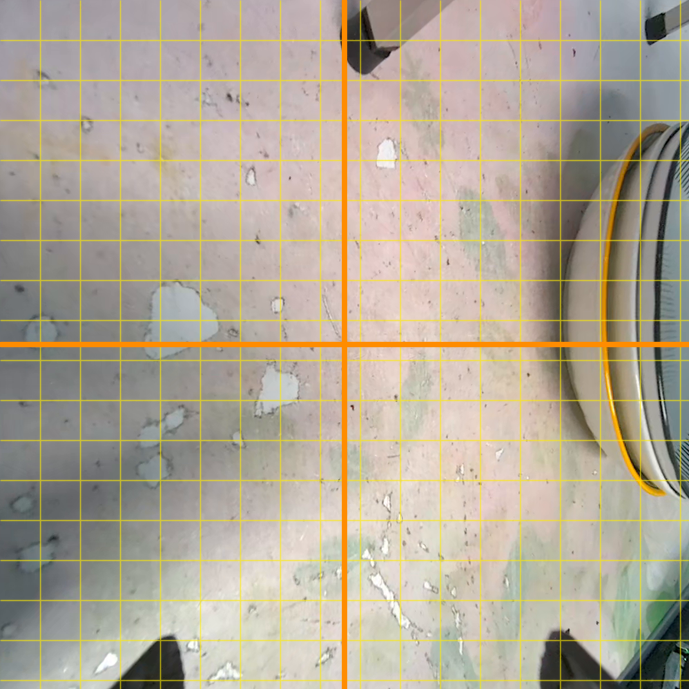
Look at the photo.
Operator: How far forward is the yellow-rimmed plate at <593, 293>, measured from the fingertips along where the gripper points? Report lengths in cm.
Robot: 15.3 centimetres
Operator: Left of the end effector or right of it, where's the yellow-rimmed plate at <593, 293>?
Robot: right
